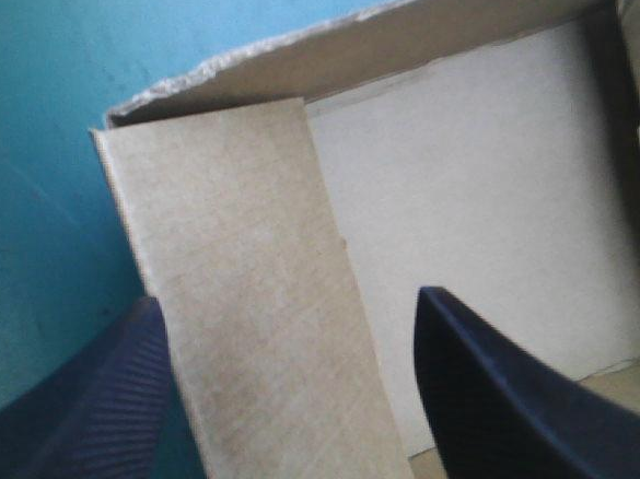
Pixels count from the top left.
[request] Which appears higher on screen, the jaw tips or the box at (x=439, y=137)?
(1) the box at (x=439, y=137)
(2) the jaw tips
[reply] (1) the box at (x=439, y=137)
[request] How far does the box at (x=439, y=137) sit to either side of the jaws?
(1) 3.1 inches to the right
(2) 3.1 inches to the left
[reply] (1) 3.1 inches to the right
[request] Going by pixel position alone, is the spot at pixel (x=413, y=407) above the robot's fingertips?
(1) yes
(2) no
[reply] (2) no
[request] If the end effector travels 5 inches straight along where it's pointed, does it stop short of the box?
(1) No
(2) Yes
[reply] (2) Yes
